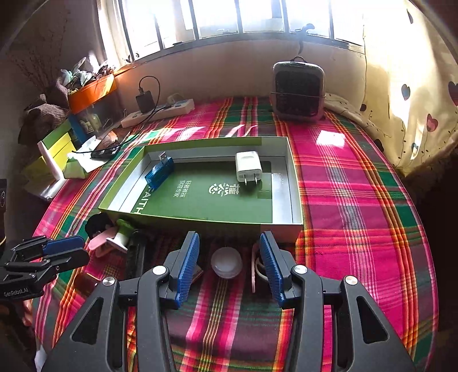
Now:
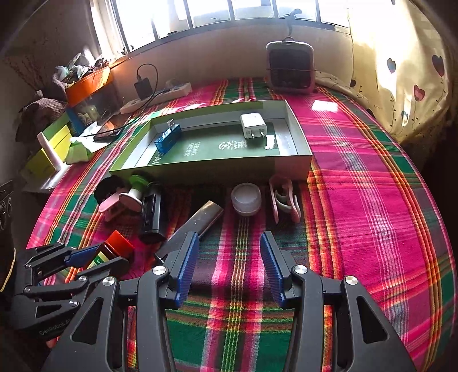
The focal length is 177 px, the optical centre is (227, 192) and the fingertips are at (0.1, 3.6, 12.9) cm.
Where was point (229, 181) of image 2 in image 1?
[213, 238]
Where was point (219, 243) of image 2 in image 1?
[197, 302]
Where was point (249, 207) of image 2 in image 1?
[227, 274]
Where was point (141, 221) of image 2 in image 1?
[126, 271]
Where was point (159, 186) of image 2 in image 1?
[144, 234]
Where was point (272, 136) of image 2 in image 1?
[268, 178]
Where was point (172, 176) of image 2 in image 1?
[157, 225]
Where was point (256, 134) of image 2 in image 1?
[249, 178]
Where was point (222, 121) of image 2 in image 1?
[217, 155]
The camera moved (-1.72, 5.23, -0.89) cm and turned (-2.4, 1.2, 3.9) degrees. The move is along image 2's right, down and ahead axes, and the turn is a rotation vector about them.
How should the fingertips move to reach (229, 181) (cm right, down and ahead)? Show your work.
Match in image 1: (213, 238)
Lens distortion: small
With the camera's turn undone = (213, 238) rotated by (2.4, -1.2, -3.9) degrees = (212, 231)
Disparity in y = 231 - 181 = 50 px
Pixels from centre = 231 - 192 = 39 px
Depth = (focal length * move down - pixels from centre * move ahead) / disparity = (177 * 5.23 - 39 * (-0.89)) / 50 = (925.71 - (-34.71)) / 50 = 960.42 / 50 = 19.2 cm
Right of the camera = (x - centre x) * depth / focal length = (229 - 227) * 19.2 / 177 = 0.2 cm
Down from the camera = (y - centre y) * depth / focal length = (181 - 192) * 19.2 / 177 = -1.2 cm
From the fingertips = (right, down, depth) - fingertips = (0.2, -1.2, 19.2) - (0.1, 3.6, 12.9) = (0.1, -4.8, 6.3) cm
If I closed now, would that point be between the fingertips? no
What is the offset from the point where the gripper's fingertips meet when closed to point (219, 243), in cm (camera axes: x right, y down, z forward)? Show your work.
Match in image 1: (197, 302)
Lens distortion: too large to triangulate
Depth by eye ~ 15.0 cm
Right of the camera ~ -0.7 cm
Down from the camera ~ 4.5 cm
From the fingertips = (right, down, depth) - fingertips = (-0.7, 4.5, 15.0) - (0.1, 3.6, 12.9) = (-0.8, 0.9, 2.1) cm
If I closed now, would that point be between the fingertips? no
